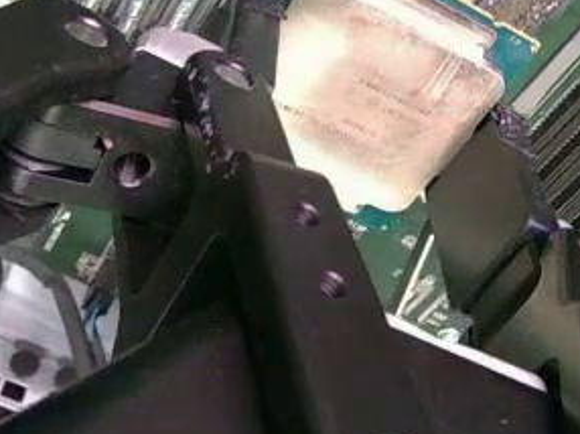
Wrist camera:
Q1. How far away from the viewer does the surface at column 242, row 159 sit? Give it in m.
A1. 0.091

Q2. How much farther off is the surface at column 252, row 31 than the surface at column 390, row 418? Give it in m.
A2. 0.059

Q3. Estimate the distance from the camera to the surface at column 282, row 187. Give it in m.
A3. 0.089

